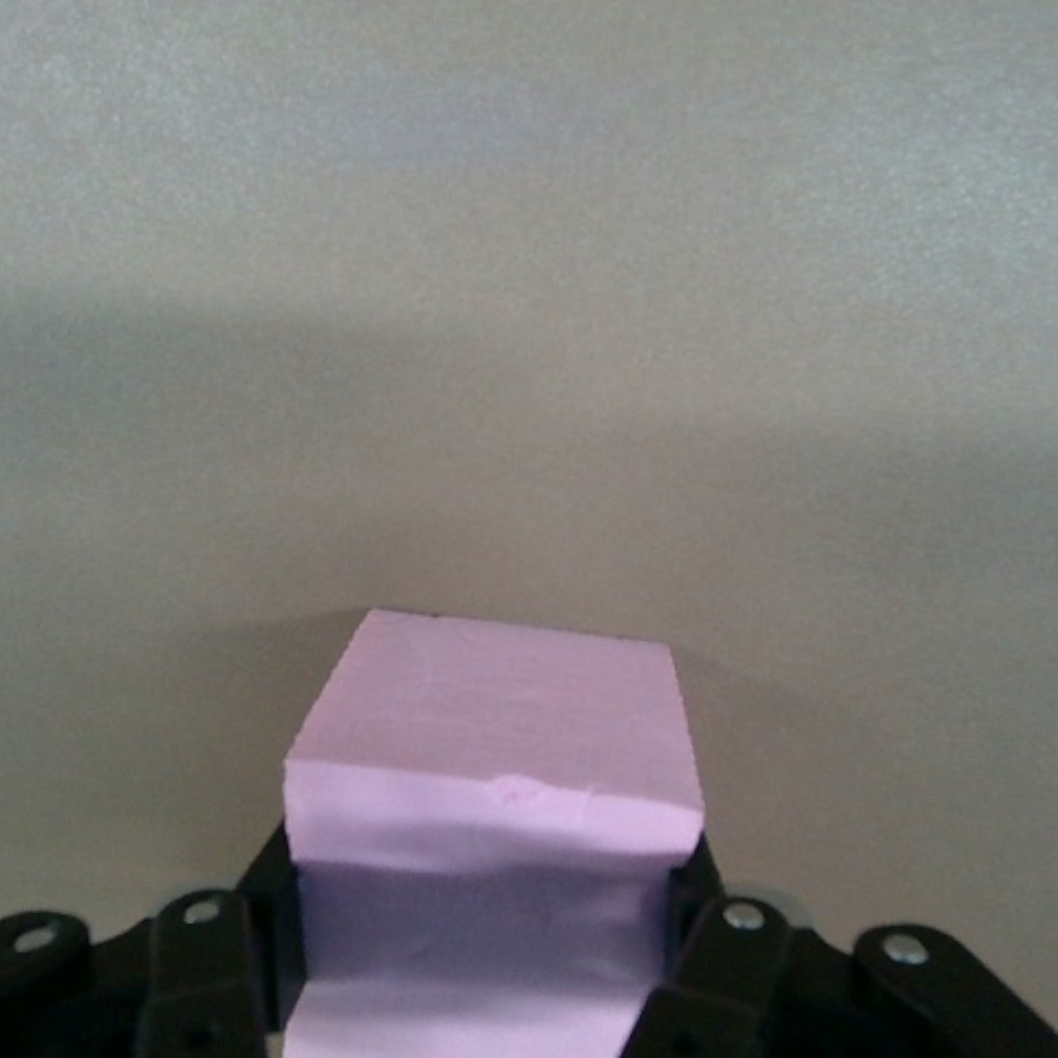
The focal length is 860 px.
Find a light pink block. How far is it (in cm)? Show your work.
Pixel: (490, 792)
Edge pixels: (289, 834), (697, 834)
Size in the image = 697 − 289 = 408 px
Real size ≈ 6.3 cm
Distance from the camera = focal length × real size ÷ size in the image = 860 × 6.3 ÷ 408 = 13.3 cm
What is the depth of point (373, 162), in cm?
15.1
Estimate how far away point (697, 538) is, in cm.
16.9
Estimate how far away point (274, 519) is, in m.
0.171
